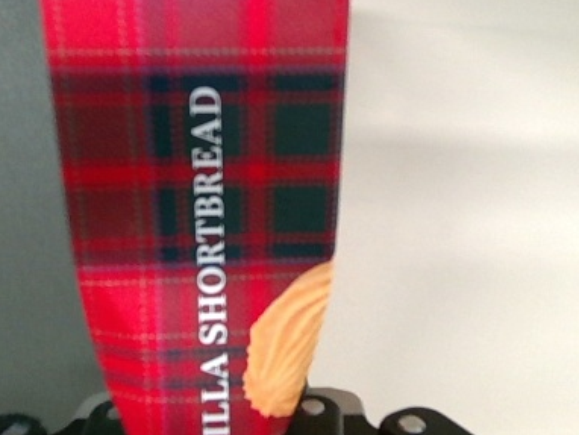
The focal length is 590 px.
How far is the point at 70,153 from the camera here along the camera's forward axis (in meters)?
0.075

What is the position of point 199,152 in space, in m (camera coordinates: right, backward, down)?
(-0.012, -0.077, -0.009)

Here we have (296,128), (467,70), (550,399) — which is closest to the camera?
(296,128)

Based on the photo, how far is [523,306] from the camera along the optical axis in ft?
0.993

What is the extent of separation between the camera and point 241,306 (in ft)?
0.285

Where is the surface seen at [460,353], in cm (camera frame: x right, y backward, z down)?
(8.5, -30.2, 6.7)

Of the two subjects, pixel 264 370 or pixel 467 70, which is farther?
pixel 467 70

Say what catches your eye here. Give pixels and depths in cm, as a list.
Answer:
- plaid red cookie box (196,206): 8.0 cm
- tray (535,191): 28.8 cm

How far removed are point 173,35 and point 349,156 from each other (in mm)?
202

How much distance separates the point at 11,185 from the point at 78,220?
0.632 ft

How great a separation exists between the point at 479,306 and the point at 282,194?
0.790 feet

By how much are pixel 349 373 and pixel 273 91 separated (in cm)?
23.8

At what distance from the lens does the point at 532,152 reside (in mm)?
283

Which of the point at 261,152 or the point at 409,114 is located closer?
the point at 261,152

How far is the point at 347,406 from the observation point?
133 millimetres

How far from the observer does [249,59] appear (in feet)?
0.240

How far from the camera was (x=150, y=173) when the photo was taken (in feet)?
0.252

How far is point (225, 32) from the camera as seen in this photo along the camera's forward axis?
7.1 cm
